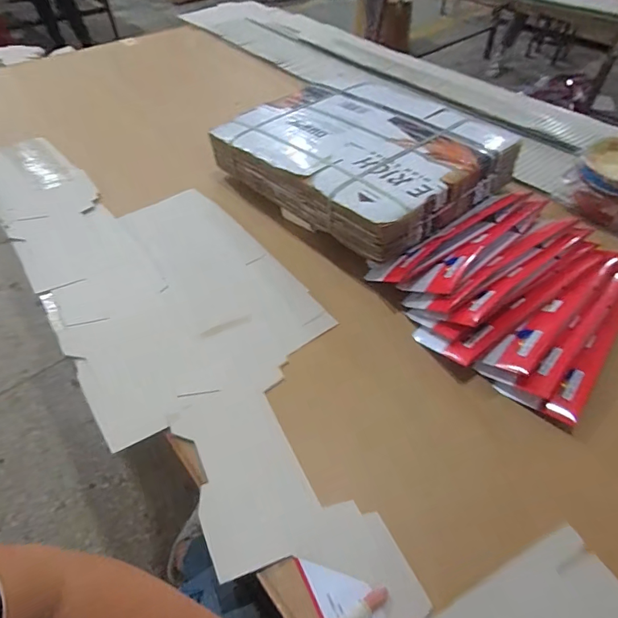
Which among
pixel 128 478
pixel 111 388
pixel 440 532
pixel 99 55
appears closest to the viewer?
pixel 440 532

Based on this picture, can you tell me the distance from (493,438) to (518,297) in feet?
0.734

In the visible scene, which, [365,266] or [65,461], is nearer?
[365,266]

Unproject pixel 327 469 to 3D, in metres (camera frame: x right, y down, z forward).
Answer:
(0.029, 0.254, 0.657)

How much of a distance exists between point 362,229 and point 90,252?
1.691 feet

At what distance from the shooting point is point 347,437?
26.46 inches

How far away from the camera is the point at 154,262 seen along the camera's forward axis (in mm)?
766

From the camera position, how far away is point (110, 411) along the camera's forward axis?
57.3 cm

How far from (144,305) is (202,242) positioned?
17.5 cm

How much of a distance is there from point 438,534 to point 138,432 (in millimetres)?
411

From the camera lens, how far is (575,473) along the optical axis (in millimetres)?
510

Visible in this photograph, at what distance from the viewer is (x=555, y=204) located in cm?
85.2

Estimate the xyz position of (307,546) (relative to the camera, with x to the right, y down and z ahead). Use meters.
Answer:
(-0.002, 0.265, 0.465)

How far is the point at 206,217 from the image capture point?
853mm

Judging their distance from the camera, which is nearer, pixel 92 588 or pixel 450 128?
pixel 92 588

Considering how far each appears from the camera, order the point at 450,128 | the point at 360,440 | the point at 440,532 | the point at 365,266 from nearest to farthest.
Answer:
the point at 440,532 → the point at 360,440 → the point at 365,266 → the point at 450,128

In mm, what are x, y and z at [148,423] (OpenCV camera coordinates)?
(-216, 154, 561)

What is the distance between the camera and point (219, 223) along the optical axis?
844 millimetres

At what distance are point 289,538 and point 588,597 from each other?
0.318 m

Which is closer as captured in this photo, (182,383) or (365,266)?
(182,383)

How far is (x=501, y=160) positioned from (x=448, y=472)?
592 millimetres

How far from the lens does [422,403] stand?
2.105ft

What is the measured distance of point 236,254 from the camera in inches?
30.77
